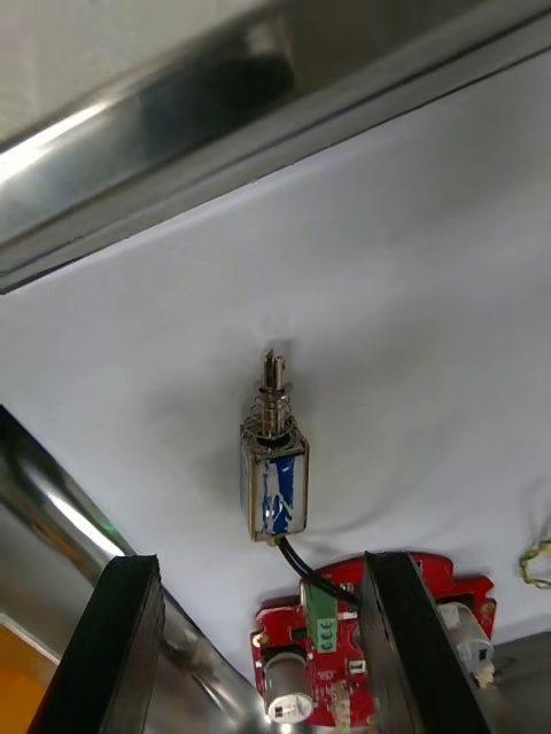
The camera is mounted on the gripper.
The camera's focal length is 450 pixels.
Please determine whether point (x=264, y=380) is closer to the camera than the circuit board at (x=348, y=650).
Yes

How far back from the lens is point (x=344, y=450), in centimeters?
Somewhere near 12.9 centimeters.

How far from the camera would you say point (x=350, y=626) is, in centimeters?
Close to 16.2 centimeters.

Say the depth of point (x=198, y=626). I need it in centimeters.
The camera is 16.2 centimeters from point (x=198, y=626).

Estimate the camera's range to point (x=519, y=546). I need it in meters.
Maybe 0.158 meters.

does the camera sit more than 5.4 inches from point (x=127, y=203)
No

